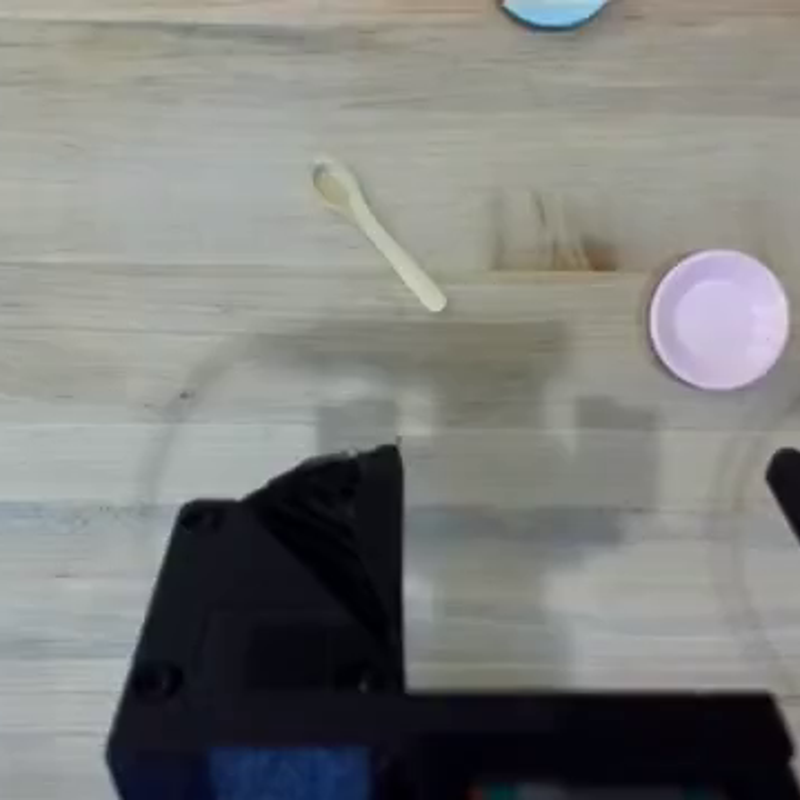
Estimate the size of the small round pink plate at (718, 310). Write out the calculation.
Real size ≈ 7.9 cm
Opposite edges: (718, 250), (718, 390)
Apparent size = 390 - 250 = 140 px
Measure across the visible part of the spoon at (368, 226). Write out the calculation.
Real size ≈ 10.8 cm
Opposite edges: (318, 159), (431, 310)
Apparent size = √((431 - 318)² + (310 - 159)²) = 189 px
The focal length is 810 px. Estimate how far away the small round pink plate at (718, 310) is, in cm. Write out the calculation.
Depth = focal length × real size / apparent size = 810 × 7.9 / 140 = 45.7 cm
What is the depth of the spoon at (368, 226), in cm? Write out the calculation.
Depth = focal length × real size / apparent size = 810 × 10.8 / 189 = 46.3 cm
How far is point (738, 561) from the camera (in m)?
0.473
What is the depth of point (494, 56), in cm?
46.2
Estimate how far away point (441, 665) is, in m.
0.471
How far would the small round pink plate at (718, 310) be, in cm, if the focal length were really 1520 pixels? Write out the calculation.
Depth = focal length × real size / apparent size = 1520 × 7.9 / 140 = 85.8 cm
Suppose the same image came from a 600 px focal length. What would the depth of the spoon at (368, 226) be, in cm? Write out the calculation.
Depth = focal length × real size / apparent size = 600 × 10.8 / 189 = 34.3 cm
